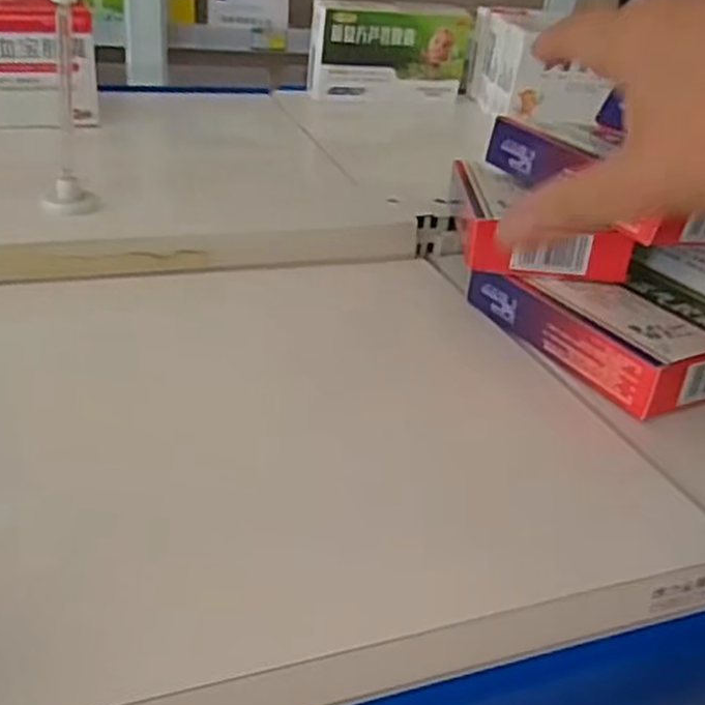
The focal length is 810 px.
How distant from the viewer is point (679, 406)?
0.343 meters

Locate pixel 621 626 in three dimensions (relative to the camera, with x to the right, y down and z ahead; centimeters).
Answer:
(7.6, 7.8, 22.6)

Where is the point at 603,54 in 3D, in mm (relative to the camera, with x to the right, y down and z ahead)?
(92, -110, 304)

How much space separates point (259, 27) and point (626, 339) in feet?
4.625

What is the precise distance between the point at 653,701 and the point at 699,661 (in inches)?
0.76

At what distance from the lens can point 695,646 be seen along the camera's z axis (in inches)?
9.55

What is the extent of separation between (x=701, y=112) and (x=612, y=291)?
5.39 inches

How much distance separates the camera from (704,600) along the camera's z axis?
0.235 metres

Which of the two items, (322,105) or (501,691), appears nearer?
(501,691)

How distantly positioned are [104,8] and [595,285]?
135.0cm

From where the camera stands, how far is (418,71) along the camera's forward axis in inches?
29.62

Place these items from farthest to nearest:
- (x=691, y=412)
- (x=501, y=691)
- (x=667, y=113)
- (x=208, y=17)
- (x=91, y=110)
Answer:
1. (x=208, y=17)
2. (x=91, y=110)
3. (x=691, y=412)
4. (x=667, y=113)
5. (x=501, y=691)

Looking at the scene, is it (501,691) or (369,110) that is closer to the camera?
(501,691)

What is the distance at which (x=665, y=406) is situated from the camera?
1.110 ft

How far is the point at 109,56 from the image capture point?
1.562 metres

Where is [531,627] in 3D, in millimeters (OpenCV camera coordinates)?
(50, 76, 221)

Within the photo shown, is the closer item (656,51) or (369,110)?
(656,51)

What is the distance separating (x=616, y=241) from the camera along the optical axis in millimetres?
380

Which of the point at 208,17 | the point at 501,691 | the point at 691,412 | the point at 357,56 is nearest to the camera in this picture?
the point at 501,691

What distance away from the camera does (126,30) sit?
4.823ft

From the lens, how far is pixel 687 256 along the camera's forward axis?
41.6 centimetres

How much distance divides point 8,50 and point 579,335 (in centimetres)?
45.4

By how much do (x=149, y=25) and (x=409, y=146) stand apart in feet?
2.870
